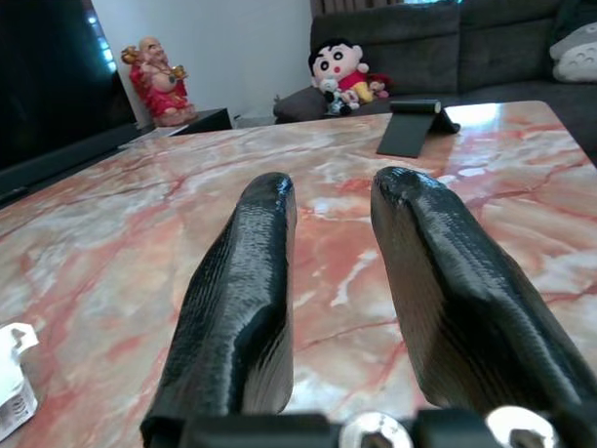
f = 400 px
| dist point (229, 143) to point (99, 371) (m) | 0.563 |
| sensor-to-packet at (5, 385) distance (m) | 0.256 |
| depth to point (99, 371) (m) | 0.282 |
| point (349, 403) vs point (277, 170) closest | point (349, 403) |
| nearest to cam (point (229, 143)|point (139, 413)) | point (139, 413) |
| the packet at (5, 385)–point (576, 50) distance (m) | 1.862 |
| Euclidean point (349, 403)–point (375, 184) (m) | 0.164 |
